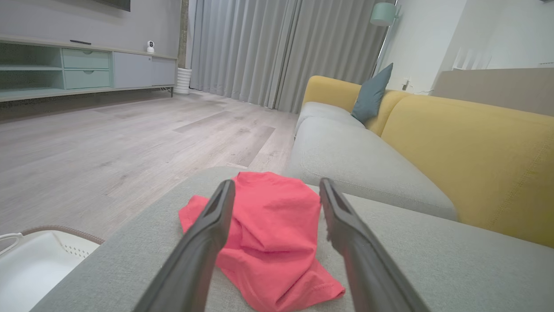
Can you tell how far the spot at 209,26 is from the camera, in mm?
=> ~3574 millimeters
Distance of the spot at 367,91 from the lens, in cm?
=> ~197.9 centimeters
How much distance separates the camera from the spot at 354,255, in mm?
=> ~68 millimeters
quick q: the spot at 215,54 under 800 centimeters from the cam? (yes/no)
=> Yes
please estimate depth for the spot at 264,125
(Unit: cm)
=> ~256.0 centimeters
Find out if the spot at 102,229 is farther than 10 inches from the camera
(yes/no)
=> Yes
